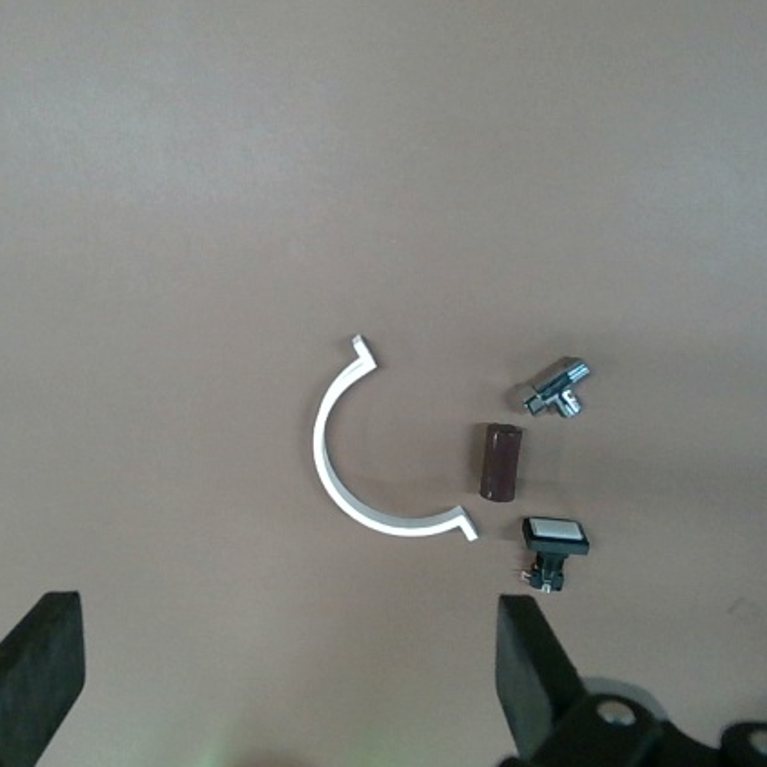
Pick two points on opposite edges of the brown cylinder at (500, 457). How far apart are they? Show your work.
Actual size: about 6.5 cm
Edges: (495, 501), (505, 424)
Apparent size = sqrt((505 - 495)^2 + (501 - 424)^2) = 78 px
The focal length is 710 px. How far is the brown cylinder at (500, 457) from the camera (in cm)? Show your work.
Distance = focal length * actual size / apparent size = 710 * 6.5 / 78 = 59.2 cm
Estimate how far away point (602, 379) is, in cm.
58.8
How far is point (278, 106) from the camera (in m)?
0.565
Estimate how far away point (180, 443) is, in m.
0.626
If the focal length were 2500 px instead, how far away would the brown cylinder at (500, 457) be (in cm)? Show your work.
Distance = focal length * actual size / apparent size = 2500 * 6.5 / 78 = 208.3 cm
